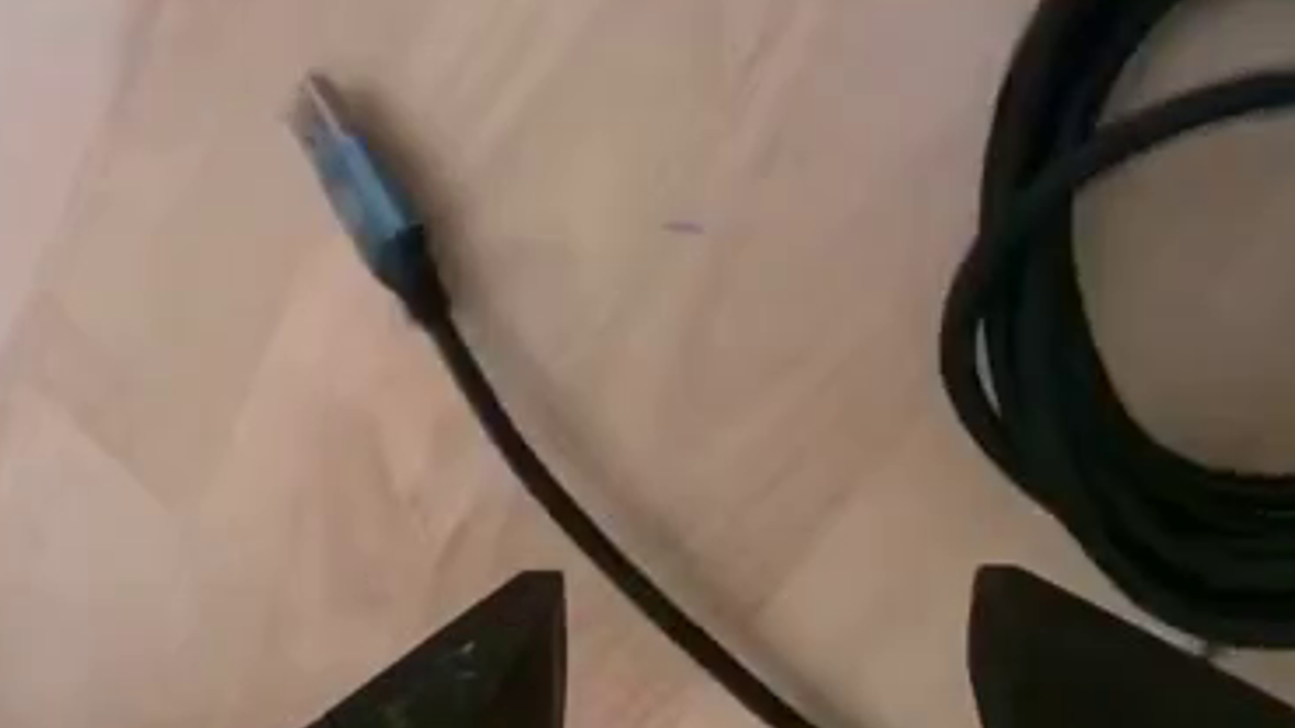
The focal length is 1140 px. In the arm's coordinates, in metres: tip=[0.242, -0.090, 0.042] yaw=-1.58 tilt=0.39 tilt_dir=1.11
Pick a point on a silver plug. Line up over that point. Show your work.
Silver plug: at (362, 155)
Spot straight below the gripper: (865, 496)
Offset right in the picture ≈ -0.078 m
Offset up in the picture ≈ 0.049 m
Picture right, in the arm's axes = (cos(yaw), sin(yaw)) = (cos(-1.58), sin(-1.58)) = (-0.009, -1.000)
Picture up, in the arm's axes = (-sin(yaw), cos(yaw)) = (1.000, -0.009)
Move = offset right * picture right + offset up * picture up = -0.078 * (-0.009, -1.000) + 0.049 * (1.000, -0.009) = (0.050, 0.078) m
Target = tip + move = (0.242, -0.090) + (0.050, 0.078) = (0.292, -0.012) m
Length of the move = sqrt(0.050^2 + 0.078^2) = 0.093 m
Lined up already (within 0.02 m)? 0.093 >= 0.02, so no
